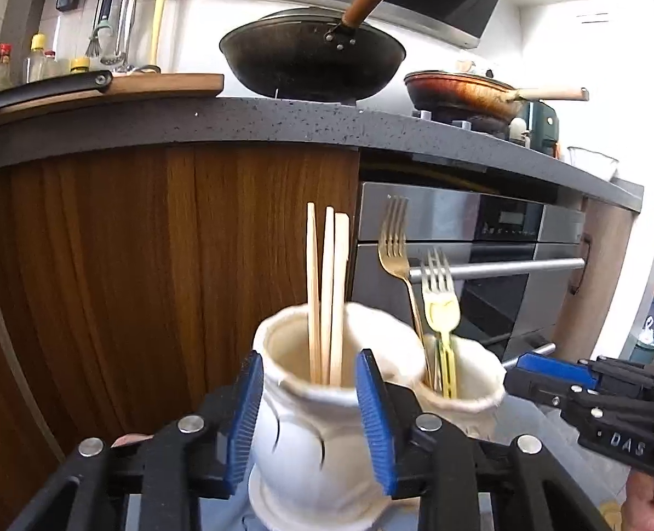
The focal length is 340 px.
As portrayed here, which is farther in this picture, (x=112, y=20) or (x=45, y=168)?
(x=112, y=20)

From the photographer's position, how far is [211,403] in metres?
0.088

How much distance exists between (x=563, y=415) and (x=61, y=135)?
1.469ft

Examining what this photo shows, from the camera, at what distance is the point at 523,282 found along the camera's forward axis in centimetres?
58.1

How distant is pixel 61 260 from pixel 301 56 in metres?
0.455

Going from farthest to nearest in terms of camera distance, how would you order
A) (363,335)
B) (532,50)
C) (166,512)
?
1. (532,50)
2. (363,335)
3. (166,512)

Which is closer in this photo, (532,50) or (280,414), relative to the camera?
(280,414)

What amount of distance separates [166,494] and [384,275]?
41.6 centimetres

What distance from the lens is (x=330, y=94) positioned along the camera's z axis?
558mm

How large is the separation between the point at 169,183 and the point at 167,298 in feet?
0.433

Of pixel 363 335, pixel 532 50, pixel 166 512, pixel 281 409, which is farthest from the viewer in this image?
pixel 532 50

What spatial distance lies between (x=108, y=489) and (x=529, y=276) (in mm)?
697

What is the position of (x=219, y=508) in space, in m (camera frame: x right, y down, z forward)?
(-0.075, 0.175, 0.187)

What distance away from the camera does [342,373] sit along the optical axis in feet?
0.624

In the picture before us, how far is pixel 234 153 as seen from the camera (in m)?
0.329

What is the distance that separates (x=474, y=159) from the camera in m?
0.406

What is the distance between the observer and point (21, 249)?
10.44 inches

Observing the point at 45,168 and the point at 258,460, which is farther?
the point at 45,168

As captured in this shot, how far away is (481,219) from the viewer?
1.584 ft

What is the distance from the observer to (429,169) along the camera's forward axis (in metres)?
0.488

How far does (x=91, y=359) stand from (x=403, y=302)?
0.437 m

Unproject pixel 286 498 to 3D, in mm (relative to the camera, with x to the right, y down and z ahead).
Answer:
(-21, 133, 158)

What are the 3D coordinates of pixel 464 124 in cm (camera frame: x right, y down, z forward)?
(26.7, -27.1, 57.1)
